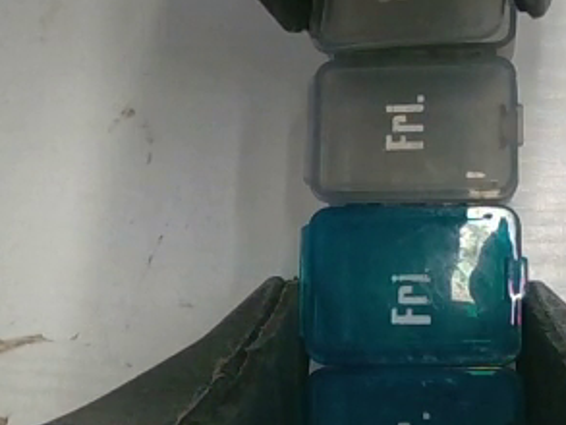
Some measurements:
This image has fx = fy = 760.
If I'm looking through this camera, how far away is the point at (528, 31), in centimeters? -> Roughly 16.3 cm from the viewpoint.
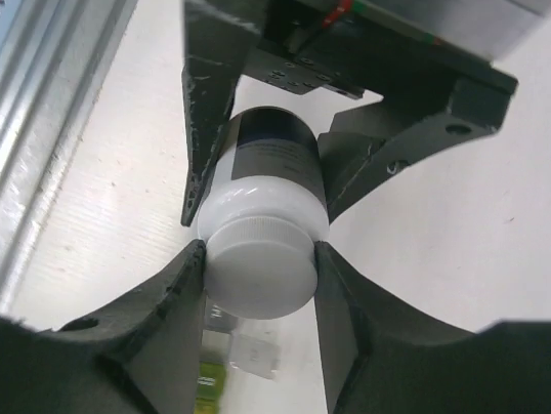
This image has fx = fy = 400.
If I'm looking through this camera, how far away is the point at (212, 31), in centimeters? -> Roughly 10.8 cm from the viewpoint.
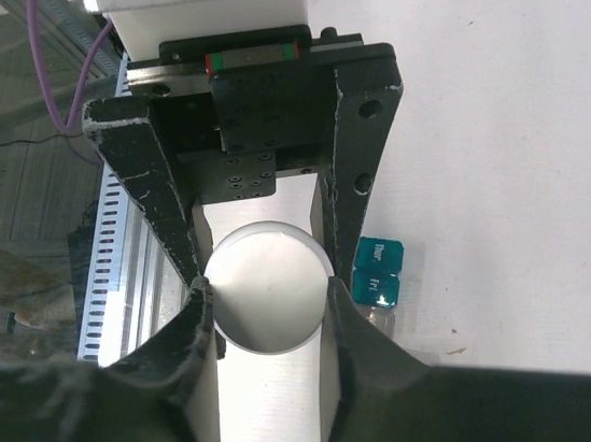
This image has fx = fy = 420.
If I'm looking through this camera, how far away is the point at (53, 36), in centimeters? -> Roughly 62.2 cm from the viewpoint.
